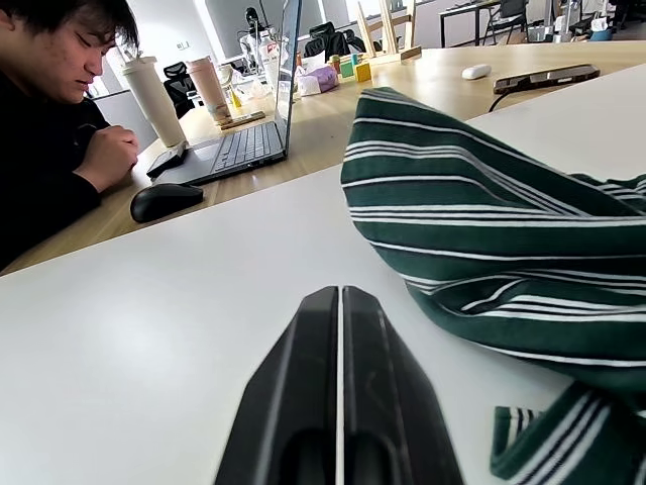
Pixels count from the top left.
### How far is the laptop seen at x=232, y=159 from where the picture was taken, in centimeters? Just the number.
53.6

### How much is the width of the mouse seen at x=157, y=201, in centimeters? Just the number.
4.1

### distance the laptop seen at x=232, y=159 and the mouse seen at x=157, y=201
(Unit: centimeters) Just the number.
16.9

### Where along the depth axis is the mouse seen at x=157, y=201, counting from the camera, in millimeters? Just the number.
415

